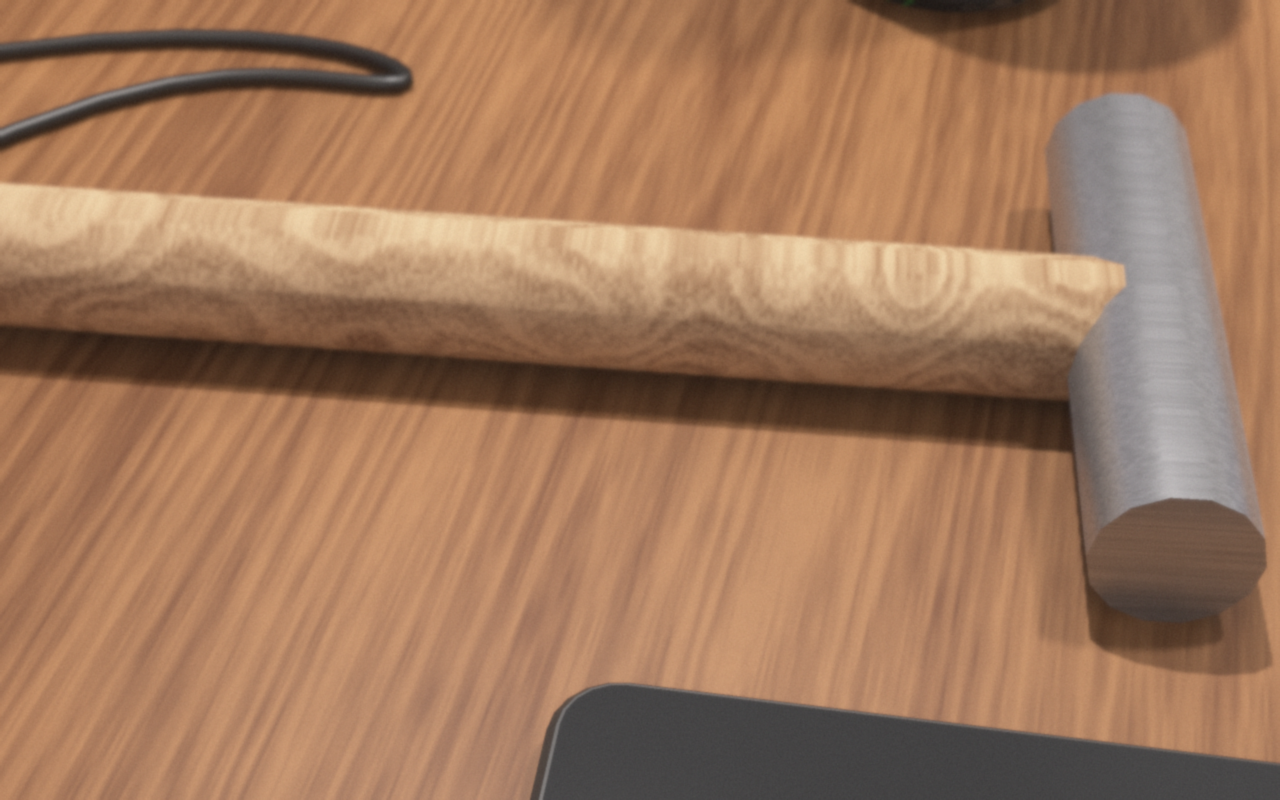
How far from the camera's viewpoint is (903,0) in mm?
458

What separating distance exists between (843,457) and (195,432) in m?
0.110

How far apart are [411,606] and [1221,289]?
166 millimetres

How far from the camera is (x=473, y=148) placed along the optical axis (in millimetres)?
417

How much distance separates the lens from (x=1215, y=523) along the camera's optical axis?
12.10 inches

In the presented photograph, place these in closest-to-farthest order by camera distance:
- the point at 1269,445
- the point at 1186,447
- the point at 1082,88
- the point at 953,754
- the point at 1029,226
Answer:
the point at 953,754
the point at 1186,447
the point at 1269,445
the point at 1029,226
the point at 1082,88

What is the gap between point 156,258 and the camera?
352 millimetres

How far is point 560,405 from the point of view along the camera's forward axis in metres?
0.358

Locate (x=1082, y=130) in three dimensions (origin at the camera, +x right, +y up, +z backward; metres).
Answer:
(0.082, 0.050, -0.383)

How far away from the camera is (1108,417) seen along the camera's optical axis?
1.065 ft

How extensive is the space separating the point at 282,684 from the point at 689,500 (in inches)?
2.90

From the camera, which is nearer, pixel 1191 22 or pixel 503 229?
pixel 503 229

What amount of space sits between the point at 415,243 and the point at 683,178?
77 millimetres

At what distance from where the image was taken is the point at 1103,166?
372 mm

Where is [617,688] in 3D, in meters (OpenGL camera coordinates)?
(-0.003, -0.042, -0.299)

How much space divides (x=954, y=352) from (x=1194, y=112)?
0.118 m

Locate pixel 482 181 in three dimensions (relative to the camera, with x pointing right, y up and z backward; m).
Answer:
(-0.031, 0.043, -0.408)

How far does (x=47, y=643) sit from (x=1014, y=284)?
0.542 ft

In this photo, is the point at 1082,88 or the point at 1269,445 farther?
the point at 1082,88

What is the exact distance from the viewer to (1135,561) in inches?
12.36

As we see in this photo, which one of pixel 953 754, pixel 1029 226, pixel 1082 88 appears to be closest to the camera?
pixel 953 754

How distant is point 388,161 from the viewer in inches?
16.26

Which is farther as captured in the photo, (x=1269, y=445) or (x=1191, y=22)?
(x=1191, y=22)
